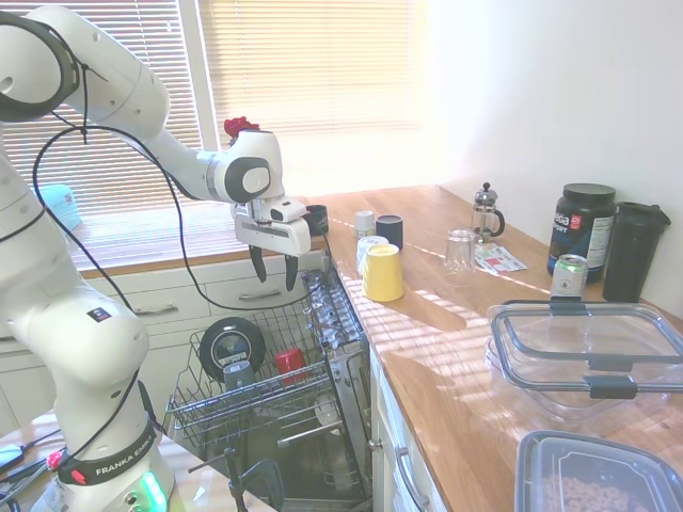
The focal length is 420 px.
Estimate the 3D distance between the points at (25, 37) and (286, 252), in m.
0.567
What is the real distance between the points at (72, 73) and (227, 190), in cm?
33.2
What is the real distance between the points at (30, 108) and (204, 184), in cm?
36.7
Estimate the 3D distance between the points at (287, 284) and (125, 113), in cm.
48.6
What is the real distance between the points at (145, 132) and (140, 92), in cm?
6.2
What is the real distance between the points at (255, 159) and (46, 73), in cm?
39.3
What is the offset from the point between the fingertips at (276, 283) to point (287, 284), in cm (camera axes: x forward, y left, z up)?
-3.8, -3.0, 0.0
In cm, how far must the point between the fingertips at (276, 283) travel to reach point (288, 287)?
4.9
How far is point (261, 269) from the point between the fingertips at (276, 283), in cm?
4.9
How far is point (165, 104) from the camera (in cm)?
60.2
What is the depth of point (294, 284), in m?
0.957
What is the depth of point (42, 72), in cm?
41.5
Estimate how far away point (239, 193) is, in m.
0.770
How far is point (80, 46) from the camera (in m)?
0.499
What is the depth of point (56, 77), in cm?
42.9
